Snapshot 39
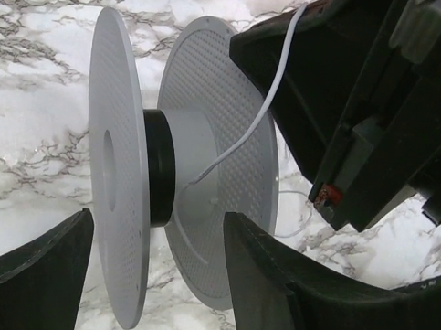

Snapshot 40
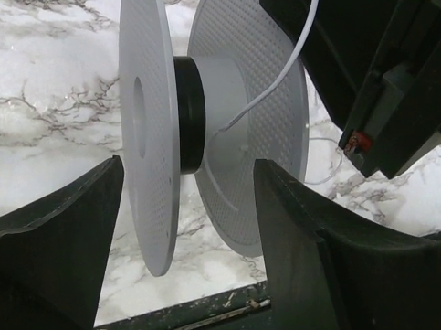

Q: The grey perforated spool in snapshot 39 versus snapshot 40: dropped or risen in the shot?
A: dropped
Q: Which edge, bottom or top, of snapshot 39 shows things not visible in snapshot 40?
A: top
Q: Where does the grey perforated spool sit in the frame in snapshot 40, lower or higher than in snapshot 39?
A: higher
